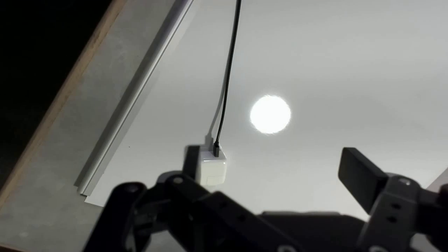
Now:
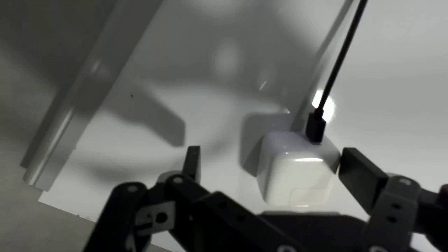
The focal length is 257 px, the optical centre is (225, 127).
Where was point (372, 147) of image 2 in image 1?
[249, 153]
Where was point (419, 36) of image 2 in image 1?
[254, 105]
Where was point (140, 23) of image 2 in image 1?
[132, 116]
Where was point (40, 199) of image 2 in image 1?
[85, 200]
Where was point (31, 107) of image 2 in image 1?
[81, 156]
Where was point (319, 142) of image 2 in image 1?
[218, 155]
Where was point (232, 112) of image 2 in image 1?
[177, 146]
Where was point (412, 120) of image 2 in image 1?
[263, 138]
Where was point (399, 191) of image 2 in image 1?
on the gripper
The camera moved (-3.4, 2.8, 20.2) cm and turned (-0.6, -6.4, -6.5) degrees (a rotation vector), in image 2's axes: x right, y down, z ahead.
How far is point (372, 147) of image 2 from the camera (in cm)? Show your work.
In image 1: (249, 153)
Lens distortion: small
Without the rotation = (249, 153) rotated by (0.6, 6.4, 6.5) degrees = (275, 155)
Disparity in x = 275 - 372 = -97 px
Pixels from centre = 275 - 225 = 50 px
Depth = (focal length * move right - pixels from centre * move ahead) / disparity = (257 * (-3.4) - 50 * 20.2) / (-97) = (-873.8 - 1010) / (-97) = -1883.8 / (-97) = 19.4 cm
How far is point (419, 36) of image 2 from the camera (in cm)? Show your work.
In image 1: (254, 105)
Lens distortion: small
Without the rotation = (254, 105) rotated by (0.6, 6.4, 6.5) degrees = (286, 107)
Disparity in x = 286 - 419 = -133 px
Pixels from centre = 286 - 225 = 61 px
Depth = (focal length * move right - pixels from centre * move ahead) / disparity = (257 * (-3.4) - 61 * 20.2) / (-133) = (-873.8 - 1232.2) / (-133) = -2106 / (-133) = 15.8 cm
